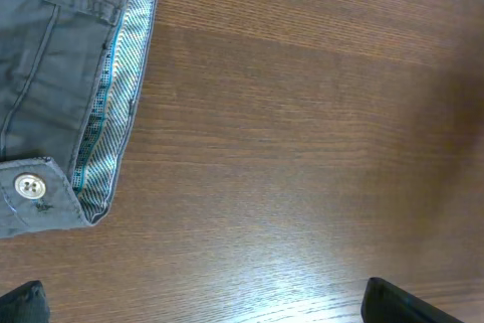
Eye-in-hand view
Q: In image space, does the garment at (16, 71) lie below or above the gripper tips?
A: above
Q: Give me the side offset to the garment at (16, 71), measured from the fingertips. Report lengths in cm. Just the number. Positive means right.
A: -11.0
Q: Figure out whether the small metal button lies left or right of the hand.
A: left
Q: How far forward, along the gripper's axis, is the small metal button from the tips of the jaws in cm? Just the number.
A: 7.9
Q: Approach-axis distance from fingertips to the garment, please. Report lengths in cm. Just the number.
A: 12.5
